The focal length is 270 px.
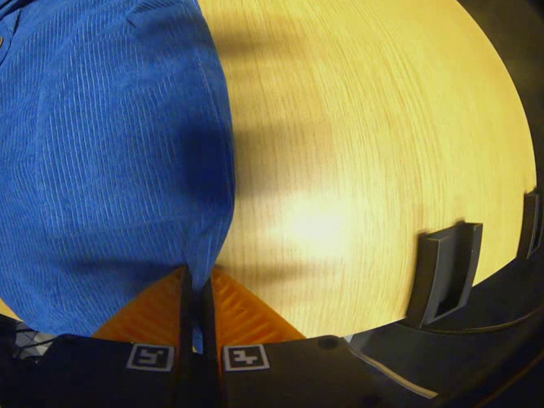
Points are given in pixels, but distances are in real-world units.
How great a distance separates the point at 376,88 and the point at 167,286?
0.591ft

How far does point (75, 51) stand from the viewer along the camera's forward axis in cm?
10.6

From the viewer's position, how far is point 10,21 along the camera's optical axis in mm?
86

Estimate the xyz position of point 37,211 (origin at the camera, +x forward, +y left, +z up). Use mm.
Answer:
(110, 136, -10)

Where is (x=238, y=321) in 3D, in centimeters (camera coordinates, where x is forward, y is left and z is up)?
(9.7, 1.0, -5.4)

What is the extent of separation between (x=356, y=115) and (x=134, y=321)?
16.6 cm

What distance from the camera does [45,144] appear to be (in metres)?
0.107

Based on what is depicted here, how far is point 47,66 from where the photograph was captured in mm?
103

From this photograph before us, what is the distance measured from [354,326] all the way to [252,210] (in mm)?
116

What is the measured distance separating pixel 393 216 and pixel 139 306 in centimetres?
14.9

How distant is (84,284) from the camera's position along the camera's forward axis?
0.118 m

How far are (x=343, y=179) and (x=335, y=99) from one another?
0.054m

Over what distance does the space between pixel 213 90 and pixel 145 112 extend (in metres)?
0.040

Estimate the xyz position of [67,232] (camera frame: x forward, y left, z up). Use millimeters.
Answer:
(114, 113, -22)

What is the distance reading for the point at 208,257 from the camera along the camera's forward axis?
0.133 meters

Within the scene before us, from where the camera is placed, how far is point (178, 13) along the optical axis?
0.118 meters

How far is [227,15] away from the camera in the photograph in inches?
5.30

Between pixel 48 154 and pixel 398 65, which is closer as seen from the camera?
pixel 48 154

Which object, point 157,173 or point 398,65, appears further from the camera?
point 398,65

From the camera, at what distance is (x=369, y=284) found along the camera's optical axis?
0.153m

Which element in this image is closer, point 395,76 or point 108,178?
point 108,178
